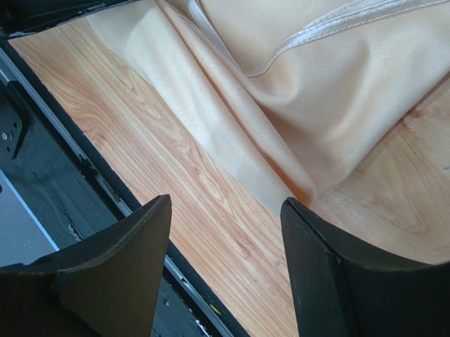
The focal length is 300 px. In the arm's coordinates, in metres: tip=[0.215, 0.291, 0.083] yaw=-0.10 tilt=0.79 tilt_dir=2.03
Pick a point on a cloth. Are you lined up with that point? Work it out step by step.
Cloth: pixel (287, 77)
Spot straight below the gripper: (248, 186)
Error right in the picture ≈ 0.011 m
Error up in the picture ≈ 0.061 m
Picture right, in the arm's axes = (cos(yaw), sin(yaw)) = (cos(-0.10), sin(-0.10)) = (0.995, -0.100)
Picture up, in the arm's axes = (-sin(yaw), cos(yaw)) = (0.100, 0.995)
Move = error right × picture right + error up × picture up = 0.011 × (0.995, -0.100) + 0.061 × (0.100, 0.995) = (0.017, 0.060) m
New position = tip + move = (0.215, 0.291) + (0.017, 0.060) = (0.232, 0.351) m
Distance to move = √(0.017² + 0.060²) = 0.062 m
Lined up (within 0.02 m)? 0.062 ≥ 0.02, so no
